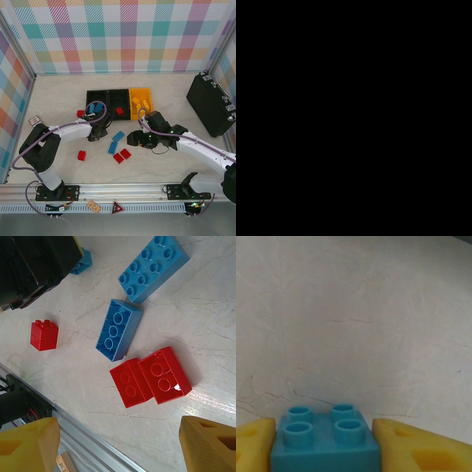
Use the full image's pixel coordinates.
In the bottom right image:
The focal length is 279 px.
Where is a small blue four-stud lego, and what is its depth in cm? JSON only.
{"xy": [324, 438], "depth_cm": 8.5}
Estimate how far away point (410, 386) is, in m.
0.11
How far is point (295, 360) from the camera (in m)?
0.11
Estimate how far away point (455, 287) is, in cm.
10.9
